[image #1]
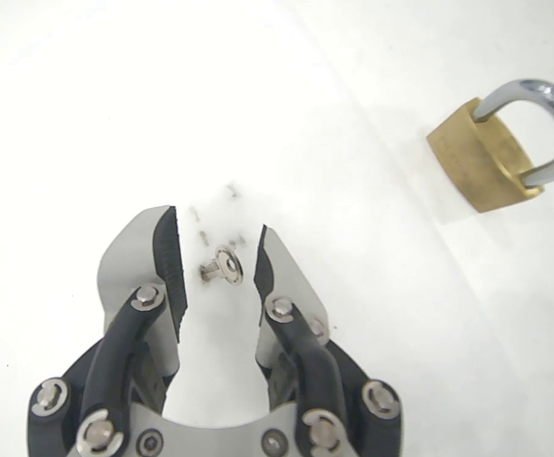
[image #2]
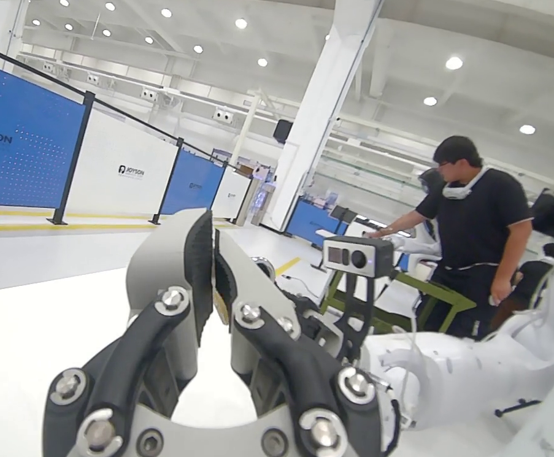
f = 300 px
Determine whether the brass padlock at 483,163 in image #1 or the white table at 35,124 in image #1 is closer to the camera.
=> the brass padlock
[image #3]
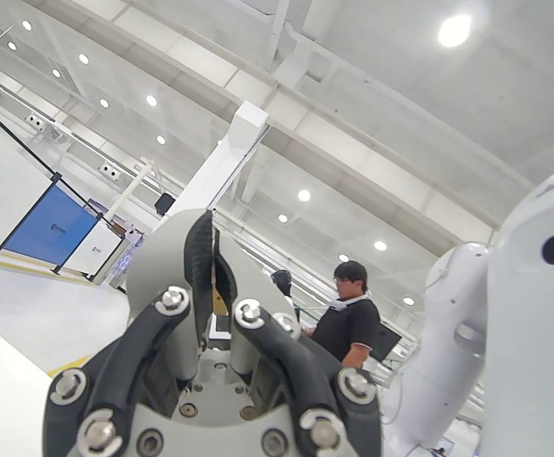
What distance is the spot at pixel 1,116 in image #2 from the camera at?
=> approximately 1604 mm
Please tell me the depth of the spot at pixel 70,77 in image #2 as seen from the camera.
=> approximately 6455 mm
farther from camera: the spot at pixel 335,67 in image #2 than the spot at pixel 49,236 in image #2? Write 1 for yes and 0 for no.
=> 1
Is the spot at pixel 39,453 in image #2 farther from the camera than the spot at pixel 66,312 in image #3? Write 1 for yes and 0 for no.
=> 0
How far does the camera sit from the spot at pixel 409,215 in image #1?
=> approximately 152 mm
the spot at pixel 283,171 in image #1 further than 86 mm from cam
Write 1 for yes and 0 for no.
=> 1
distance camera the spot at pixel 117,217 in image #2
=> approximately 3057 mm
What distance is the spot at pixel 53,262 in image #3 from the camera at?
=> approximately 3569 mm
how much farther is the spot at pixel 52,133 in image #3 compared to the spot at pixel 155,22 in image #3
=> approximately 1628 mm
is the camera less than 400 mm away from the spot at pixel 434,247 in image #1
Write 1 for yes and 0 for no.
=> 1
